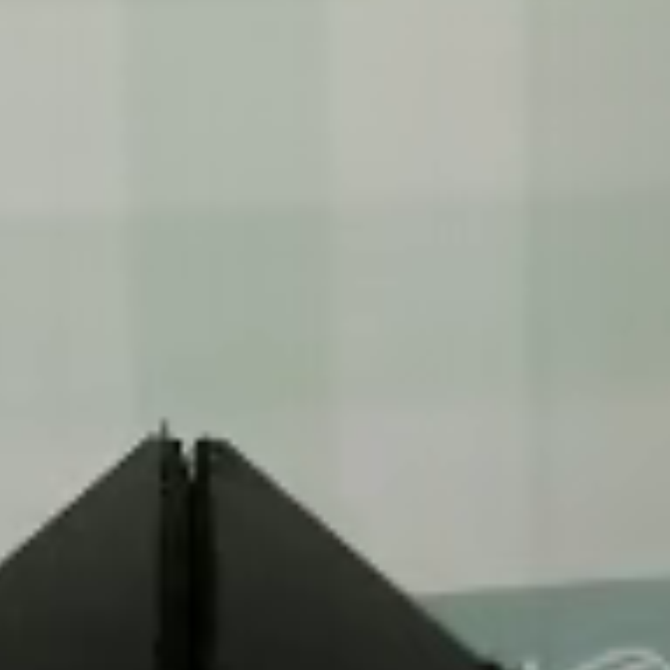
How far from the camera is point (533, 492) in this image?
342 millimetres

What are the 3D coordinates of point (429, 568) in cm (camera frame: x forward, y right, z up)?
(34.1, 1.9, -4.7)

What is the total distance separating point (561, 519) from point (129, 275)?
3.97 inches

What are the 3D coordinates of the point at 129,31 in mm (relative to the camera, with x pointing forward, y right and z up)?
(311, -39, 57)

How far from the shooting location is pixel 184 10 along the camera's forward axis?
0.312m

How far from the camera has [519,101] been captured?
32.8cm

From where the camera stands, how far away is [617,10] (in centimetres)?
32.8

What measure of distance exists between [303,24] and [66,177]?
54mm

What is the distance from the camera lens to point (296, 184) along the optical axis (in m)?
0.322

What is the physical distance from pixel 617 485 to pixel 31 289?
124 mm

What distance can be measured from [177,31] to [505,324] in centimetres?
8.7

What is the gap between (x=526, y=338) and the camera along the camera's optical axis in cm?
33.7

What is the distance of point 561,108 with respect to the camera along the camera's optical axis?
0.329 metres

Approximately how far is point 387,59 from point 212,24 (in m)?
0.034

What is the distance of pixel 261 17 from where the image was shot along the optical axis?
31.5 cm

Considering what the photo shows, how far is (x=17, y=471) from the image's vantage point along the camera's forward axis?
1.057 ft

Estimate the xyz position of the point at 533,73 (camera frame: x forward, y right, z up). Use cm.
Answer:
(32.7, 3.9, 5.1)
